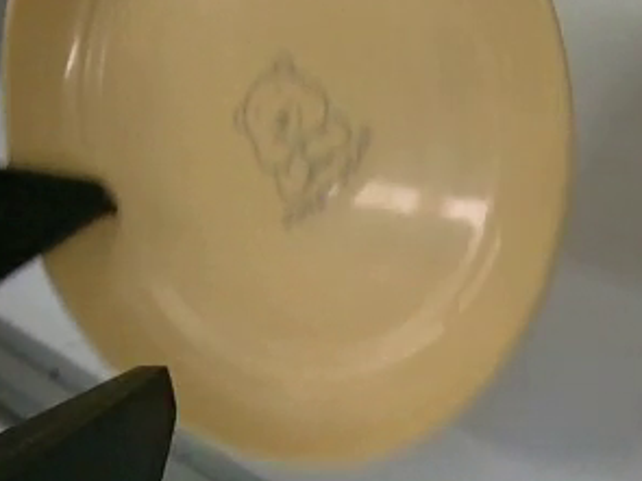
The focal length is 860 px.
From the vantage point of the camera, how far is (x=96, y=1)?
0.300 meters

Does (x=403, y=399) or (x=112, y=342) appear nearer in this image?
(x=403, y=399)

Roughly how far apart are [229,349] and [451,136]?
0.107 meters

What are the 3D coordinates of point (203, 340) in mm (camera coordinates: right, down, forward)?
(-39, 34, 294)

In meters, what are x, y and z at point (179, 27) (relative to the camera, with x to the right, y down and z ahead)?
(-0.045, -0.069, 0.287)

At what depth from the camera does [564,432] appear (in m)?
0.372

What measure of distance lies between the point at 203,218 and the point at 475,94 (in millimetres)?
109

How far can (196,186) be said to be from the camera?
295mm

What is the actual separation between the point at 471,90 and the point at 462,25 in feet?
0.057

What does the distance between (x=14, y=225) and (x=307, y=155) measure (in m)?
0.105

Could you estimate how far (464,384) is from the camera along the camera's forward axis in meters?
0.224

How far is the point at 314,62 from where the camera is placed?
0.260 meters

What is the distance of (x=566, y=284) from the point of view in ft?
1.237

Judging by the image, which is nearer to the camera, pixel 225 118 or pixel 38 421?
pixel 38 421

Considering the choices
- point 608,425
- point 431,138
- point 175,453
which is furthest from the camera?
point 175,453

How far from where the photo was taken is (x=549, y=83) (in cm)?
20.2

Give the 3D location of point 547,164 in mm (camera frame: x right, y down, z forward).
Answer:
(55, -19, 205)

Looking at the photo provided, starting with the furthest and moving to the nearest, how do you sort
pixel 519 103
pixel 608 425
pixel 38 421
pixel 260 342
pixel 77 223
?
pixel 608 425
pixel 77 223
pixel 260 342
pixel 519 103
pixel 38 421

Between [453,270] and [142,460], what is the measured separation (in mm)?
120

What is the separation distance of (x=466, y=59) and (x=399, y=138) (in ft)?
0.101

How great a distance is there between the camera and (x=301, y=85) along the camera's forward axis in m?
0.265

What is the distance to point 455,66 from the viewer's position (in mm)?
231

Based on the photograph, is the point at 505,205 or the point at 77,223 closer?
the point at 505,205
